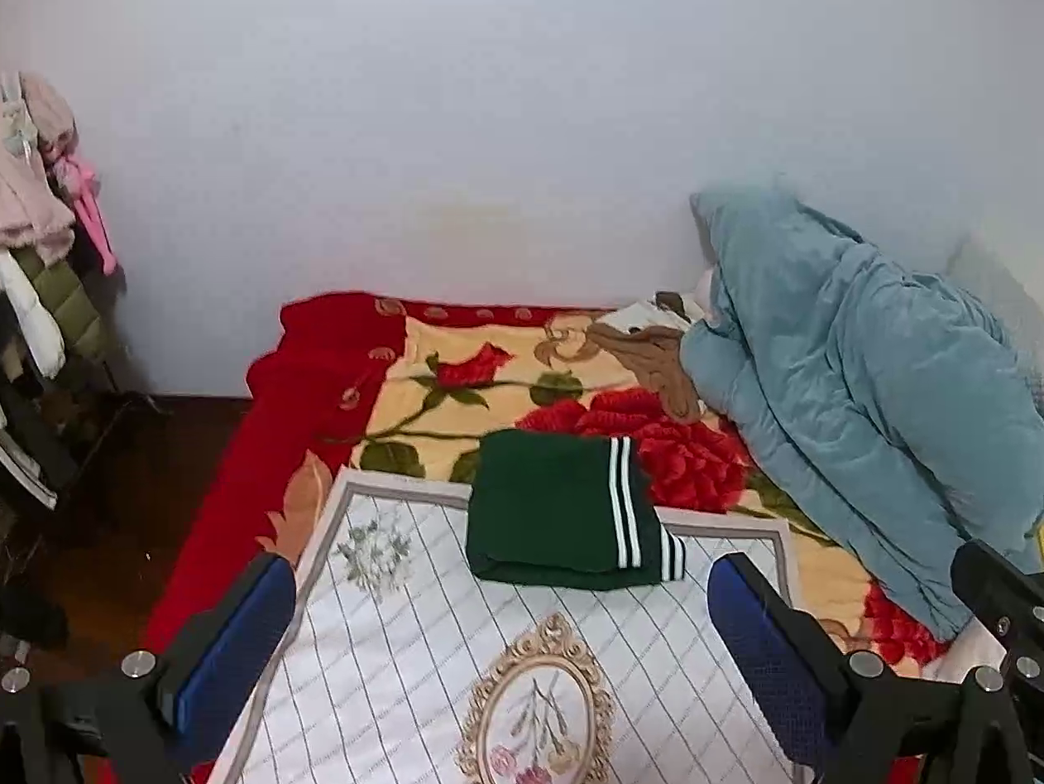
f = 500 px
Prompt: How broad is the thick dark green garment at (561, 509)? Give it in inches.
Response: 11.7 in

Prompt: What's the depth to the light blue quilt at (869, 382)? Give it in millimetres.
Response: 682 mm

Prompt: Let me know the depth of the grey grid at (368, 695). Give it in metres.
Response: 0.563 m

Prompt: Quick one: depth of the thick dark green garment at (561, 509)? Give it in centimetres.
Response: 76.0 cm

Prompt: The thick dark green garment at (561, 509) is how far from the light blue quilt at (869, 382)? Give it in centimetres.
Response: 57.7 cm

